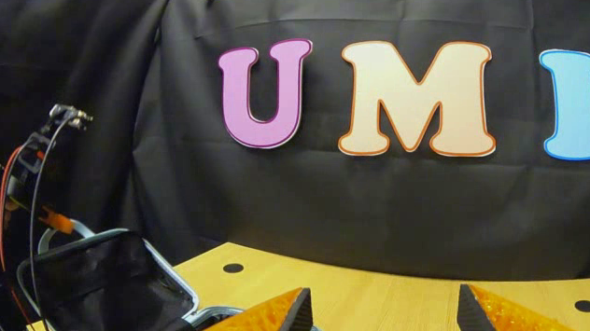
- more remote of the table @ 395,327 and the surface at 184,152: the surface at 184,152
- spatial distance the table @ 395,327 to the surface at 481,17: 849 millimetres
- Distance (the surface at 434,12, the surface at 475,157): 446 millimetres
